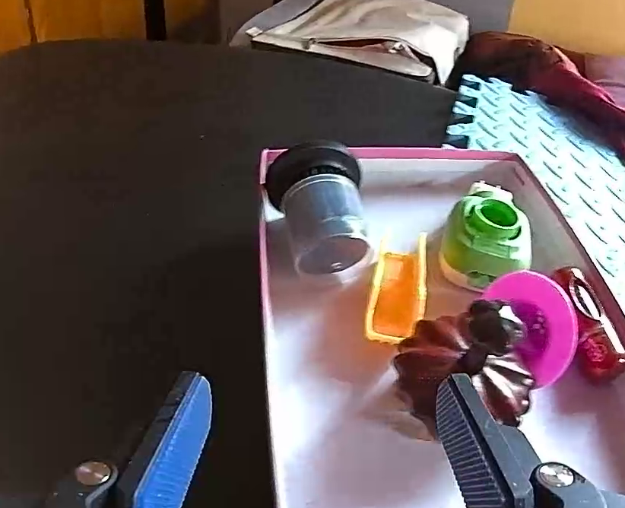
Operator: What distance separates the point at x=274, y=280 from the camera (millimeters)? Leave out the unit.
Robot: 256
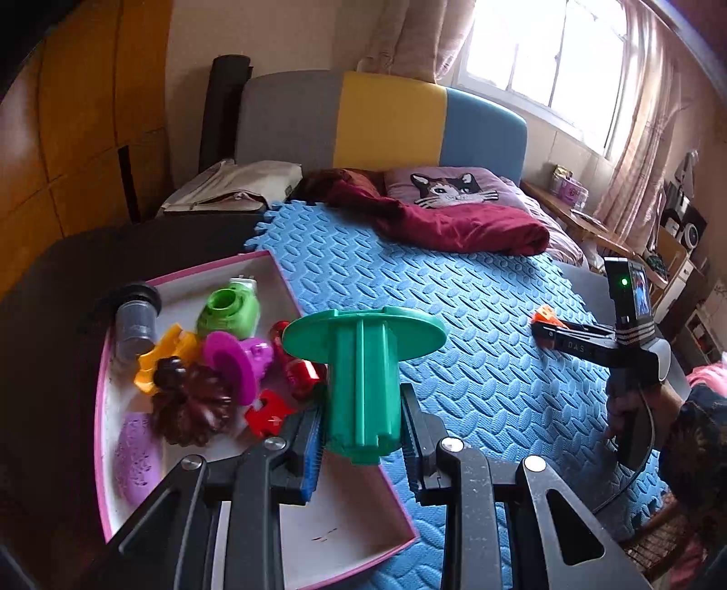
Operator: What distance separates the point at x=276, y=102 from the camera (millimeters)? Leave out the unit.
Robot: 744
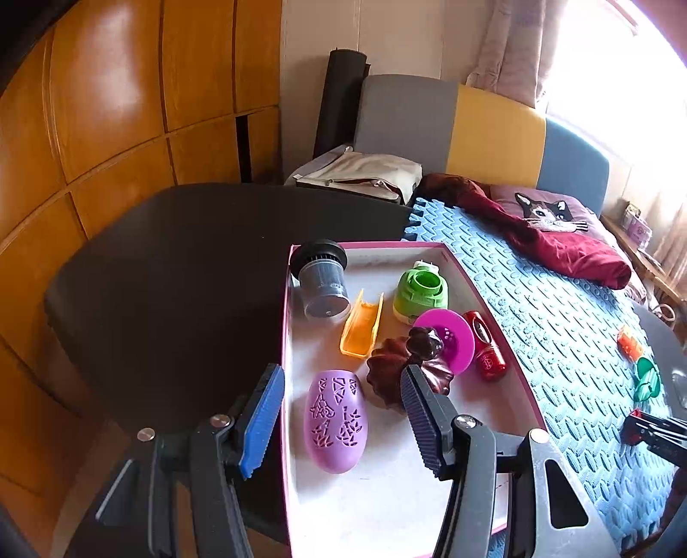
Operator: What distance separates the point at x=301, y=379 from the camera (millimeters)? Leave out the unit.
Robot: 202
